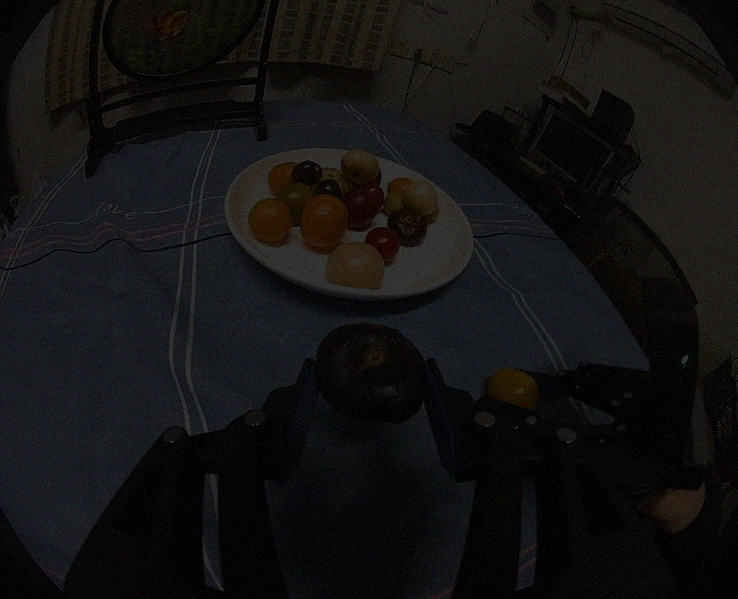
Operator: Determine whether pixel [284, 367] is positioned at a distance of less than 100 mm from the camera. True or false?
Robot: False.
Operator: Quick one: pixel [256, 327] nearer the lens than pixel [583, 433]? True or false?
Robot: False.
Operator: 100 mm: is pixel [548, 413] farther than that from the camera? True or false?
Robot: True.
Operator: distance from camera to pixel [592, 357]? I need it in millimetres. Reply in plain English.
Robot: The camera sees pixel [592, 357] at a depth of 243 mm.
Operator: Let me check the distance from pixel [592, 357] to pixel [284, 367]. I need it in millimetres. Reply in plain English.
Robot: The real-world distance between pixel [592, 357] and pixel [284, 367] is approximately 318 mm.
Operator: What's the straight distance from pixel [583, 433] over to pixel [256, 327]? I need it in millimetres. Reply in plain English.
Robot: The distance separating pixel [583, 433] and pixel [256, 327] is roughly 220 mm.
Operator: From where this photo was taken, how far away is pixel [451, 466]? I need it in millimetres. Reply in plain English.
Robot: Measured from the camera, pixel [451, 466] is 67 mm away.
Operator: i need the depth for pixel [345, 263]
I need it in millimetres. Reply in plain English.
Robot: The distance between the lens and pixel [345, 263] is 210 mm.
